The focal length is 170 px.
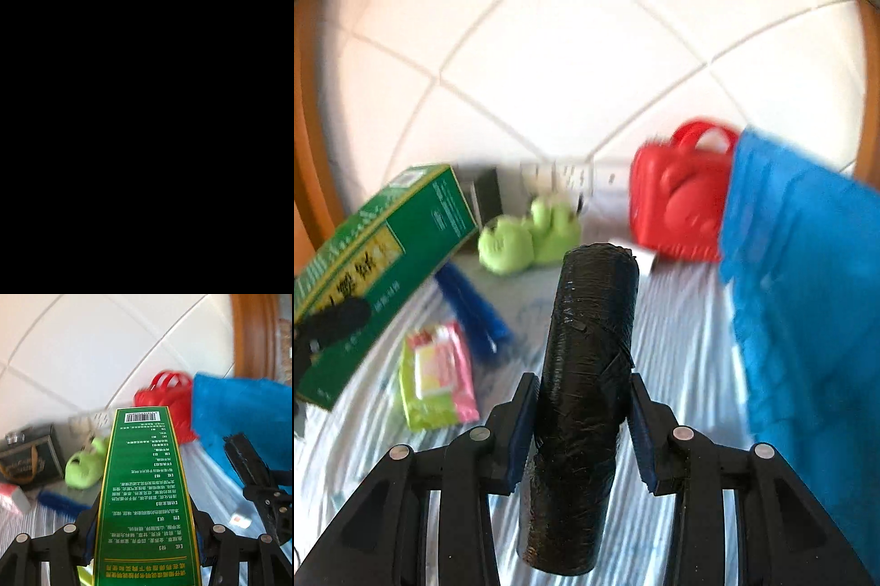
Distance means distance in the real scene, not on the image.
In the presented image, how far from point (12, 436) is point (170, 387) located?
0.582m

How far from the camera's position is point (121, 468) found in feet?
0.348

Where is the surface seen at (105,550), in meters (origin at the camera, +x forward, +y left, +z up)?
(0.068, 0.020, -0.053)

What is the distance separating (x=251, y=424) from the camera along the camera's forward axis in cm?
31.7

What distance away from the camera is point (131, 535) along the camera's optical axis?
0.074 meters

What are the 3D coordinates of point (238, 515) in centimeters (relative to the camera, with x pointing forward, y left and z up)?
(33.9, -22.9, -17.9)

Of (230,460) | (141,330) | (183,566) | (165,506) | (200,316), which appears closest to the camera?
(183,566)

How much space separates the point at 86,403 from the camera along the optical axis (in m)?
0.584

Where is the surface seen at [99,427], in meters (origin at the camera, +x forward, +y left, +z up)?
(0.635, 0.181, 0.050)

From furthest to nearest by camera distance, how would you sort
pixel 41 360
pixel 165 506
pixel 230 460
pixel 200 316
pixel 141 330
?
pixel 200 316 > pixel 141 330 > pixel 41 360 > pixel 230 460 > pixel 165 506

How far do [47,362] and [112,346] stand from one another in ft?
0.774

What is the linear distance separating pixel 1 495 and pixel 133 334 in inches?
27.99

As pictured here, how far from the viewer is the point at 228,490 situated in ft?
1.467

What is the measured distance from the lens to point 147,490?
0.094 meters

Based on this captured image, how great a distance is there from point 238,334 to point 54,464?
40.23 inches

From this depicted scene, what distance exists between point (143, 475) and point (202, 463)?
1.698ft

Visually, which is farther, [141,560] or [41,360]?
[41,360]

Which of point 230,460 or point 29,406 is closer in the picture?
point 230,460

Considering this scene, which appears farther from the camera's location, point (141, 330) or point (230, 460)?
point (141, 330)

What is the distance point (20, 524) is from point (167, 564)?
0.510m

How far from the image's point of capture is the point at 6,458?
39.6 centimetres

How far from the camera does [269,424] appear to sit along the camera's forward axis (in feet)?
0.882

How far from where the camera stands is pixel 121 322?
511mm
